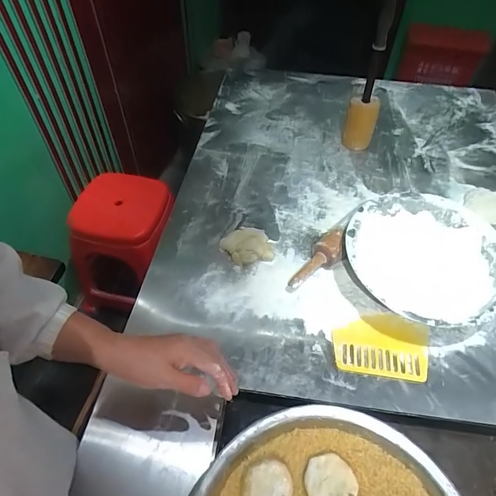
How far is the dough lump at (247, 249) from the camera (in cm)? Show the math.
Endpoints: (219, 246), (274, 246)
Actual size: about 11.0 cm
Size in pixels = 274 - 219 = 55 px
Focal length: about 390 px
Depth = focal length * actual size / size in pixels = 390 * 11.0 / 55 = 78.0 cm
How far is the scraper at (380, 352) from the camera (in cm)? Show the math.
Endpoints: (331, 337), (428, 352)
Actual size: about 16.7 cm
Size in pixels = sqrt((428 - 331)^2 + (352 - 337)^2) = 98 px
Depth = focal length * actual size / size in pixels = 390 * 16.7 / 98 = 66.5 cm
